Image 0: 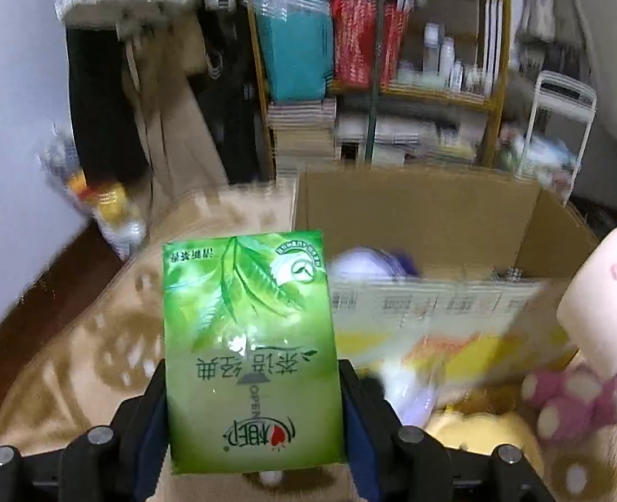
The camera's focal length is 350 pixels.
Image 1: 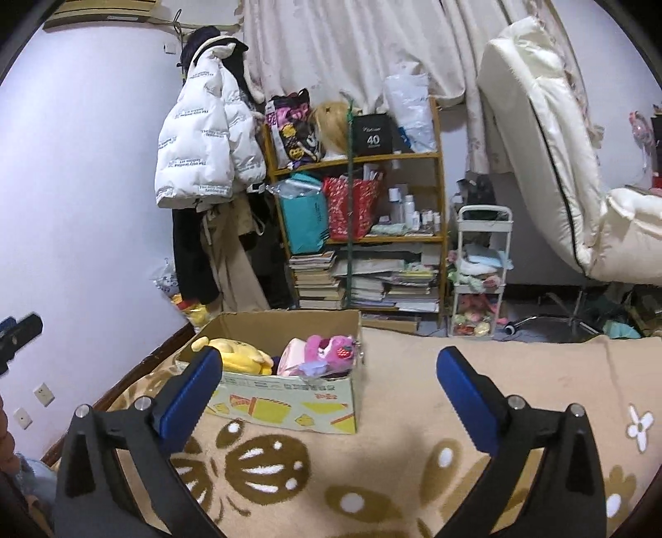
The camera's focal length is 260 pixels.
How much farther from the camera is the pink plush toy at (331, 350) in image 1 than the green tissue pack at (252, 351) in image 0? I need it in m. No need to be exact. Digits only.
0.22

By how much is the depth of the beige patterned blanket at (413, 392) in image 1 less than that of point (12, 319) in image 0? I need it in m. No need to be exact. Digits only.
0.43

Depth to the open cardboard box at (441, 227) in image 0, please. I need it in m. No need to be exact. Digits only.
0.34

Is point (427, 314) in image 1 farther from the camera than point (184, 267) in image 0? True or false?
True.

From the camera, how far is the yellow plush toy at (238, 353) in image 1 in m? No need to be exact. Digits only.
0.31

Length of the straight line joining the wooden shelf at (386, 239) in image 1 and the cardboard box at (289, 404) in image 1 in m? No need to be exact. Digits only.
0.83

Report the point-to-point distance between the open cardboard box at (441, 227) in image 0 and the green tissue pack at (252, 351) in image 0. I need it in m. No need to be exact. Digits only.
0.29

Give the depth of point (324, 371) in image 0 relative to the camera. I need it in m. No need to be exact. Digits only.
0.10

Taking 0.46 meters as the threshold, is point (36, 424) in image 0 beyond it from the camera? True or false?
False.

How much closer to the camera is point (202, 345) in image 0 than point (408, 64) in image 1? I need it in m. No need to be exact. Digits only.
0.66

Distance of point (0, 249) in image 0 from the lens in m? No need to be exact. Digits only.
0.73

